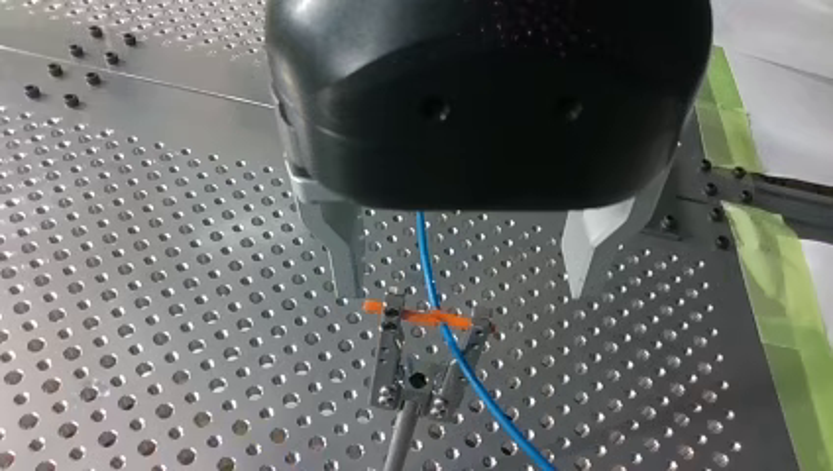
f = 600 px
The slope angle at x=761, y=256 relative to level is 8°.
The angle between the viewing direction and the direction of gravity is 42°.
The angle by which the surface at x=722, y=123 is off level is 0°.
